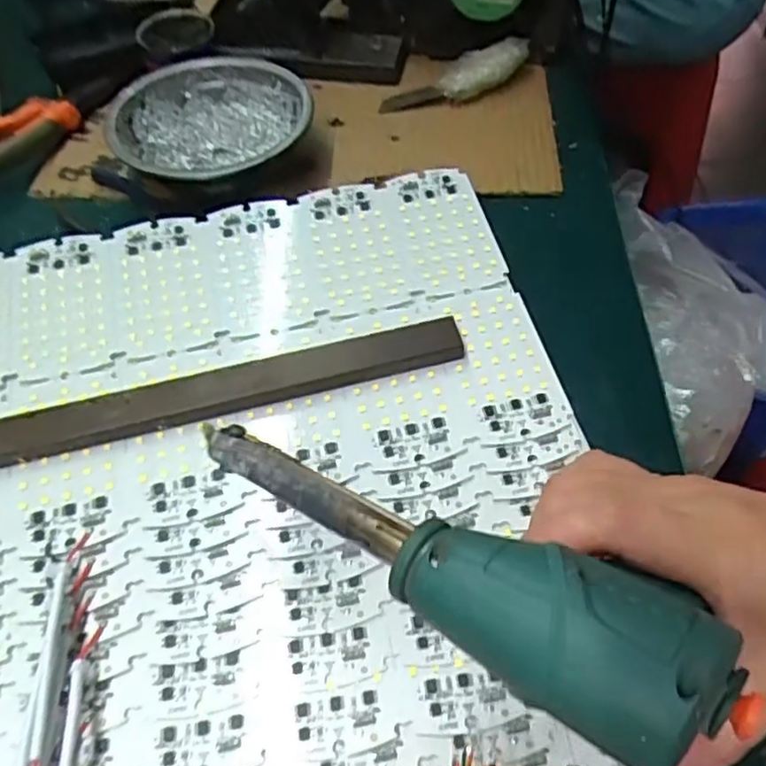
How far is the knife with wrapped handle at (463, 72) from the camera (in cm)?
50.1
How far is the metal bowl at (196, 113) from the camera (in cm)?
44.9
